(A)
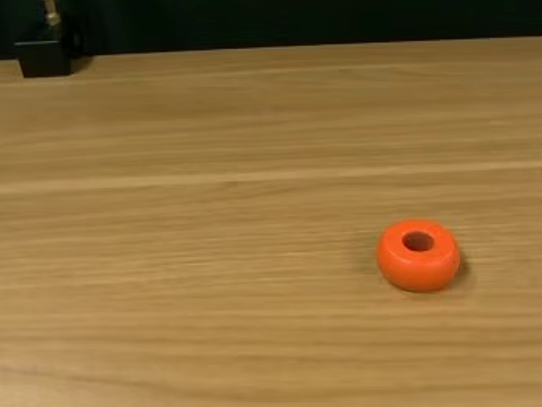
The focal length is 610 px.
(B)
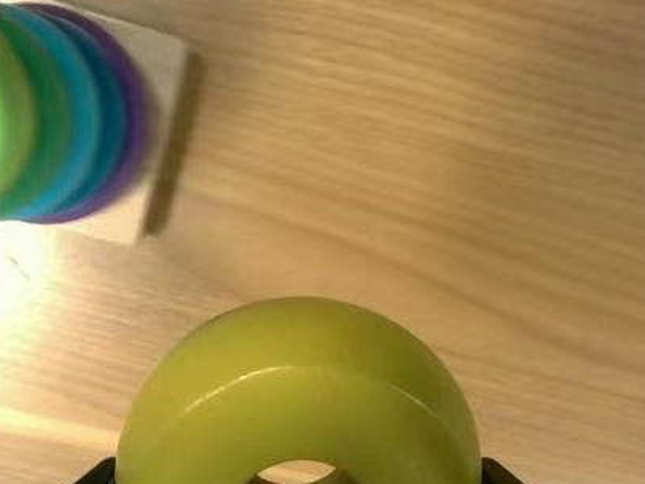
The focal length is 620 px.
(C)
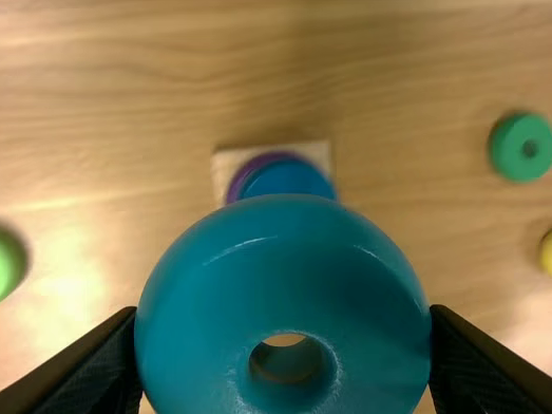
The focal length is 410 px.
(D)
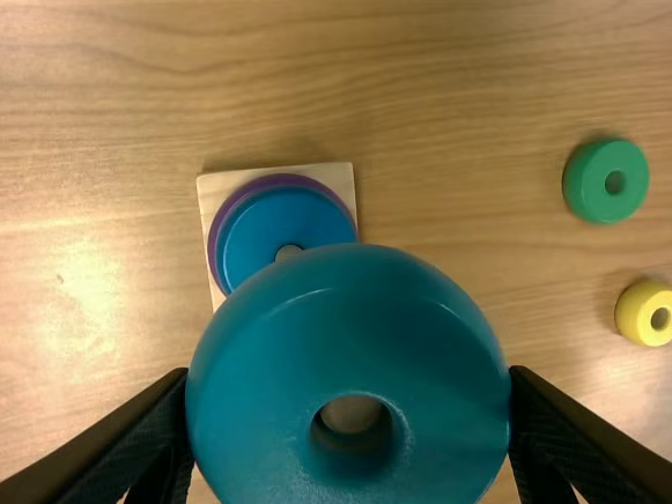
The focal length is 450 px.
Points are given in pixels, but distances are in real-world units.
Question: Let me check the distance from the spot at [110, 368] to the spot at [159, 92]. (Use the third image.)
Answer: About 250 mm

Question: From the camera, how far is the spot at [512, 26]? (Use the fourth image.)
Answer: About 272 mm

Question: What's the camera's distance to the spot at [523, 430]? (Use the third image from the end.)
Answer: About 299 mm

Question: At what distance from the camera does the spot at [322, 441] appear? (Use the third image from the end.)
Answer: About 78 mm

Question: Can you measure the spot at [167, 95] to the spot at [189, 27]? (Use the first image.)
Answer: About 215 mm

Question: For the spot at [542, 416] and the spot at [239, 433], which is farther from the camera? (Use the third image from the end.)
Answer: The spot at [542, 416]

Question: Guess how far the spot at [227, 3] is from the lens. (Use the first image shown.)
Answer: About 699 mm

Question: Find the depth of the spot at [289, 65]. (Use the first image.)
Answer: About 572 mm

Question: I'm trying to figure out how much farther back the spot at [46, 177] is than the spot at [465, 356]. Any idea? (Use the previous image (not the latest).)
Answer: About 210 mm

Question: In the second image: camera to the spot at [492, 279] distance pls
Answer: About 283 mm

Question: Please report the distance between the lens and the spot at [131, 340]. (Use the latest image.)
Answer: About 261 mm

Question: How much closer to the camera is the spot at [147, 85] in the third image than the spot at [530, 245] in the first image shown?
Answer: 65 mm

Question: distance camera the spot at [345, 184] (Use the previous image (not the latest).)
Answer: About 327 mm

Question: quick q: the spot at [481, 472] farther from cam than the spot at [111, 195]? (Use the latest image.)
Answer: No

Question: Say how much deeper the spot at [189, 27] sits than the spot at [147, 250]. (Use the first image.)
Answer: About 354 mm

